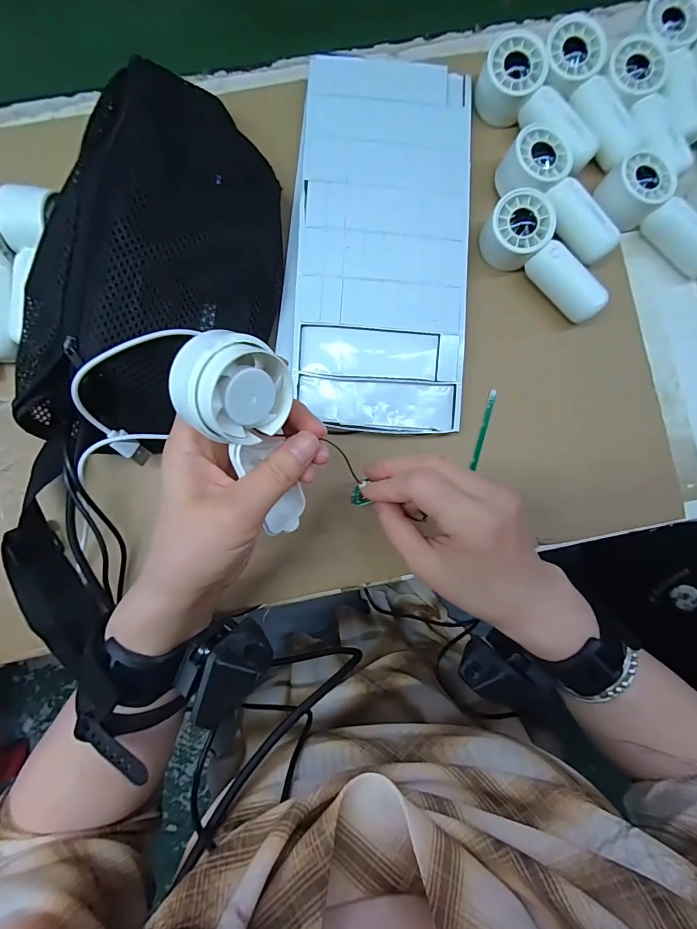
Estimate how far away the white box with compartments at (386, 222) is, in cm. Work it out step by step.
Opposite edges: (386, 59), (365, 431)
Real span ~ 29.4 cm
Span in the image = sqrt((386 - 365)**2 + (431 - 59)**2) = 373 px
Focal length ~ 390 px
Distance = focal length * real span / span in the image = 390 * 29.4 / 373 = 30.7 cm
